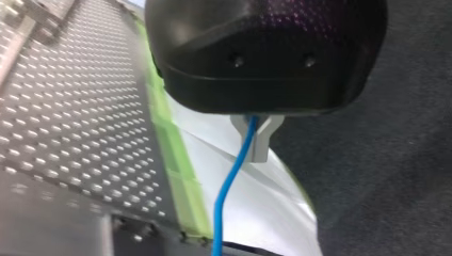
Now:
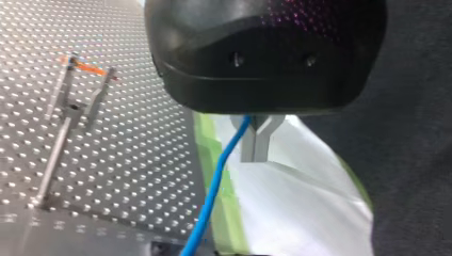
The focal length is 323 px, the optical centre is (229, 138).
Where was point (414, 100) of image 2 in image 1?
[354, 110]
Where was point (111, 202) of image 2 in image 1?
[57, 164]
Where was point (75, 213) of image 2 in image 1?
[11, 170]
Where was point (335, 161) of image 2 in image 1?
[279, 165]
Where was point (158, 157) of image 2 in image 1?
[112, 127]
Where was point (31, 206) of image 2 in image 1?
out of view
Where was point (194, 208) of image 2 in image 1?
[156, 186]
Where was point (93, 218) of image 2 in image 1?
[35, 178]
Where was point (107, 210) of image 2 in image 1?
[53, 173]
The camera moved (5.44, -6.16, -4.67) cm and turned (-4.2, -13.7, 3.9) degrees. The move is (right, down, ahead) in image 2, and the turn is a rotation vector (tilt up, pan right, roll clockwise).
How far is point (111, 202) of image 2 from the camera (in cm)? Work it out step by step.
Match in image 1: (57, 164)
Lens distortion: small
Corrected for the turn = (57, 164) rotated by (4.2, 13.7, -3.9) degrees = (148, 147)
Disparity in y = 147 − 202 = -55 px
Pixels from centre = 147 − 138 = 9 px
Depth = (focal length × move down − pixels from centre × move ahead) ÷ disparity = (323 × (-6.16) − 9 × (-4.67)) ÷ (-55) = (-1989.68 − (-42.03)) ÷ (-55) = -1947.65 ÷ (-55) = 35.4 cm
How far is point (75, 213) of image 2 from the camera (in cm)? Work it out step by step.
Match in image 1: (11, 170)
Lens distortion: small
Corrected for the turn = (11, 170) rotated by (4.2, 13.7, -3.9) degrees = (112, 154)
Disparity in y = 154 − 213 = -59 px
Pixels from centre = 154 − 138 = 16 px
Depth = (focal length × move down − pixels from centre × move ahead) ÷ disparity = (323 × (-6.16) − 16 × (-4.67)) ÷ (-59) = (-1989.68 − (-74.72)) ÷ (-59) = -1914.96 ÷ (-59) = 32.5 cm
